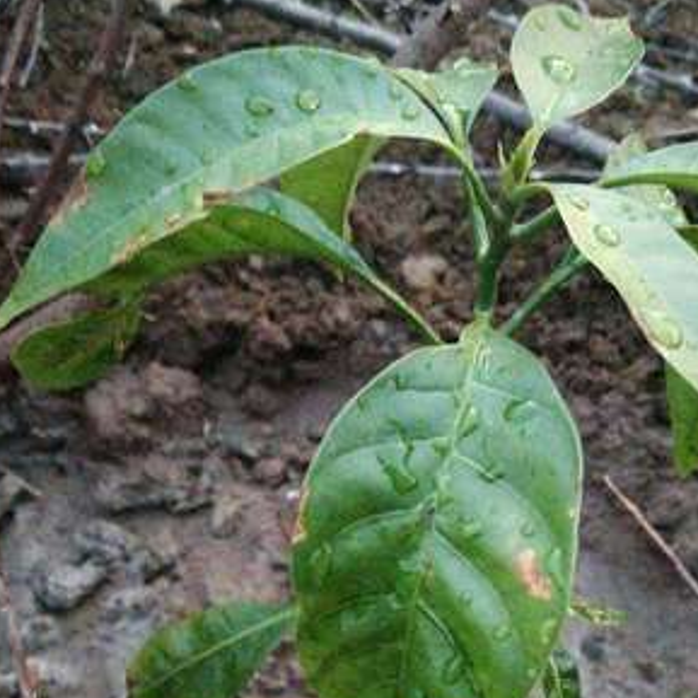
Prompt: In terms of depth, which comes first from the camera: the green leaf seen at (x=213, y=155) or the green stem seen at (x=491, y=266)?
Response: the green leaf

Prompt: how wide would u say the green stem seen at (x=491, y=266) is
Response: about 6 mm

